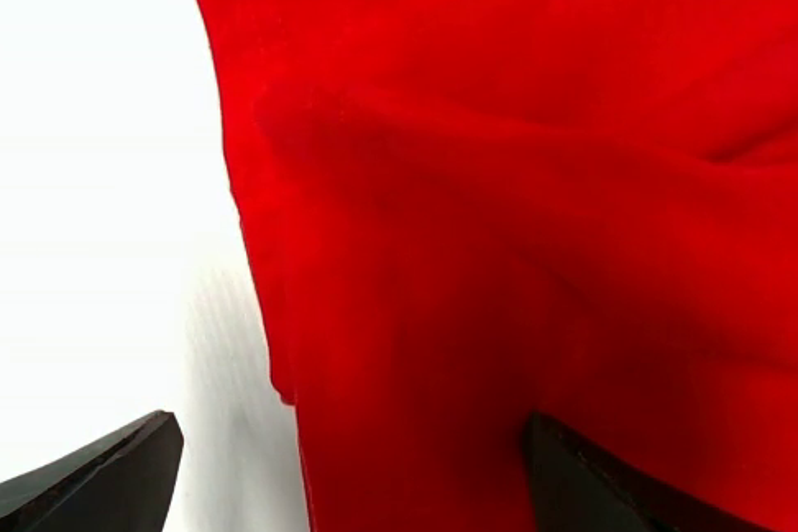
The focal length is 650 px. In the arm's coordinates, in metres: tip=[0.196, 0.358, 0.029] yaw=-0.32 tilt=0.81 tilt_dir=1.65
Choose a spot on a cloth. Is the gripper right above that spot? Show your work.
Cloth: at (587, 189)
Going straight down, the gripper lands at: (360, 422)
Error right in the image: about 0.050 m
Error up in the image: about 0.053 m
Image right, in the arm's axes = (cos(yaw), sin(yaw)) = (cos(-0.32), sin(-0.32)) = (0.949, -0.315)
Image up, in the arm's axes = (-sin(yaw), cos(yaw)) = (0.315, 0.949)
Move = error right * image right + error up * image up = 0.050 * (0.949, -0.315) + 0.053 * (0.315, 0.949) = (0.064, 0.035) m
New position = tip + move = (0.196, 0.358) + (0.064, 0.035) = (0.260, 0.393) m
Distance to move = sqrt(0.064^2 + 0.035^2) = 0.073 m
Lined up (within 0.02 m)? 0.073 >= 0.02, so no
